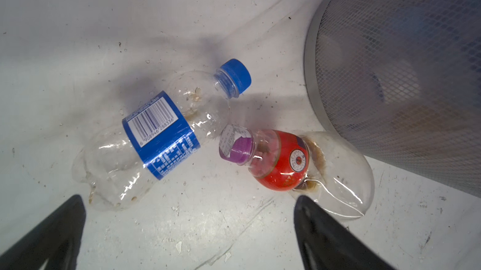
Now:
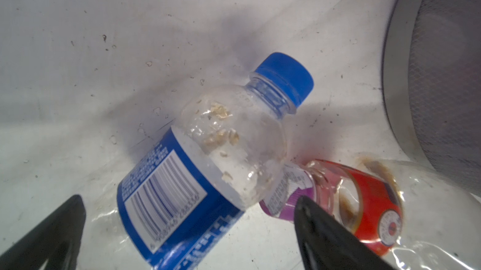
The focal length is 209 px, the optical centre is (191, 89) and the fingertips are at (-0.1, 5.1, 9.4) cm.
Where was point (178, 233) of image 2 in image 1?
[157, 138]
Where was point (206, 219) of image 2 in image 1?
[175, 134]
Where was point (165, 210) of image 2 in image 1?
[153, 125]
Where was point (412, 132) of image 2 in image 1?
[324, 113]
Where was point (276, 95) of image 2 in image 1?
[229, 83]
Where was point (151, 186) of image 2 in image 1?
[146, 114]
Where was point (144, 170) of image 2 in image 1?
[142, 107]
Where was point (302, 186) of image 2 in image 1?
[243, 136]
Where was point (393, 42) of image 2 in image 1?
[308, 53]
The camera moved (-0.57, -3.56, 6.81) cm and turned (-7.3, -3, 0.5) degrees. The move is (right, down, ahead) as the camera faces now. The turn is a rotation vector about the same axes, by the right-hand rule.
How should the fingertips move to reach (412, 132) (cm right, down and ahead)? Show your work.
Match in image 1: (324, 113)
Lens distortion: small
With the camera's turn undone = (324, 113) rotated by (7.3, 3, -0.5) degrees = (339, 85)
Parallax in x = 339 − 412 = -73 px
Pixels from centre = 339 − 191 = 148 px
Depth = (focal length × move right − pixels from centre × move ahead) / parallax = (209 × (-0.57) − 148 × 6.81) / (-73) = (-119.13 − 1007.88) / (-73) = -1127.01 / (-73) = 15.4 cm
Right of the camera ≈ 16.4 cm
Down from the camera ≈ 3.0 cm
From the fingertips = (right, down, depth) − fingertips = (16.4, 3.0, 15.4) − (-0.1, 5.1, 9.4) = (16.5, -2.1, 6.0) cm
Between the fingers? no
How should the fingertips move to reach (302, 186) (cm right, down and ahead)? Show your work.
Match in image 1: (243, 136)
Lens distortion: small
With the camera's turn undone = (243, 136) rotated by (7.3, 3, -0.5) degrees = (254, 109)
Parallax in y = 109 − 186 = -77 px
Pixels from centre = 109 − 89 = 20 px
Depth = (focal length × move down − pixels from centre × move ahead) / parallax = (209 × (-3.56) − 20 × 6.81) / (-77) = (-744.04 − 136.2) / (-77) = -880.24 / (-77) = 11.4 cm
Right of the camera ≈ 6.1 cm
Down from the camera ≈ 5.0 cm
From the fingertips = (right, down, depth) − fingertips = (6.1, 5.0, 11.4) − (-0.1, 5.1, 9.4) = (6.2, -0.1, 2.0) cm
Between the fingers? no
